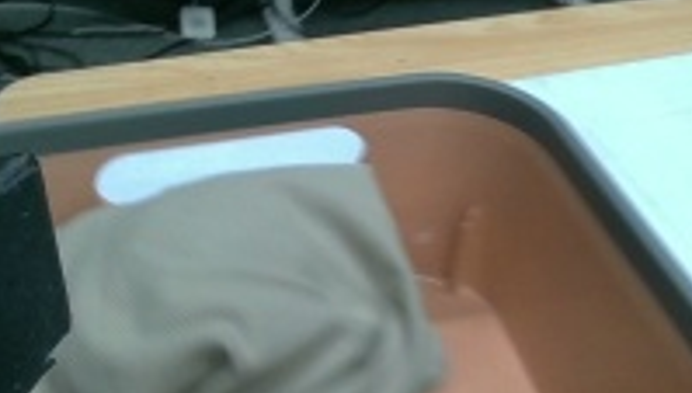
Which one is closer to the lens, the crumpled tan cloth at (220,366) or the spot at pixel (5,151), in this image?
crumpled tan cloth at (220,366)
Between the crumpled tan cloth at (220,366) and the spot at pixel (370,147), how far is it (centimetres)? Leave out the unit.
11.8
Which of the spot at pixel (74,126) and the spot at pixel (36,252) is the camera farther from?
spot at pixel (74,126)
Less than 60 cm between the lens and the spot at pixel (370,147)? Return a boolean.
True
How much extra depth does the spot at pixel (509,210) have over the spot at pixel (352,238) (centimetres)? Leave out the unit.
5.7
